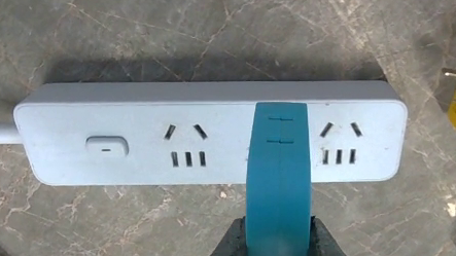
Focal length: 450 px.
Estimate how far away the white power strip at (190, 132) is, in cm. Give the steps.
Actual size: about 17.1 cm
Opposite edges: (21, 134), (404, 131)
Size in pixels = sqrt((404 - 21)^2 + (134 - 131)^2) = 383 px
Depth = focal length * actual size / size in pixels = 450 * 17.1 / 383 = 20.1 cm
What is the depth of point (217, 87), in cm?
20.3
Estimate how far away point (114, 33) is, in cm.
20.0
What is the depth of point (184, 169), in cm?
20.9
